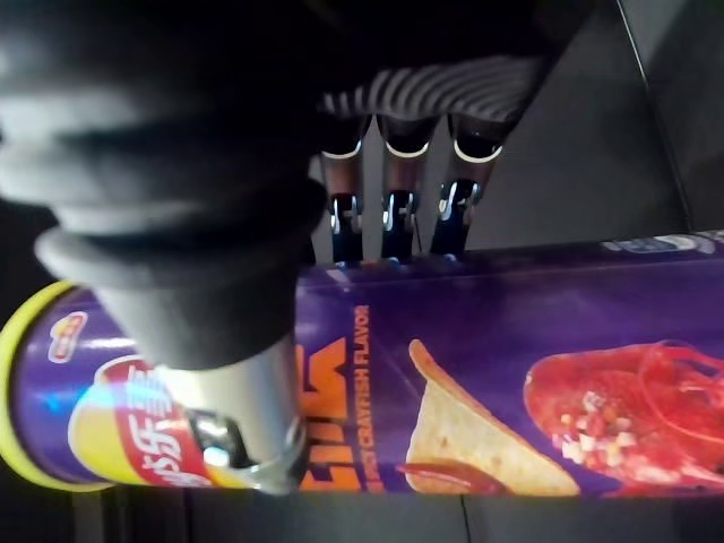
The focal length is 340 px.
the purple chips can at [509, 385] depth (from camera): 84 mm
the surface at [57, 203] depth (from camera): 44 mm
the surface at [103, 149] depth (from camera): 39 mm
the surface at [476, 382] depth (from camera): 86 mm
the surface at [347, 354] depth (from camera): 90 mm
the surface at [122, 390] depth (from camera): 97 mm
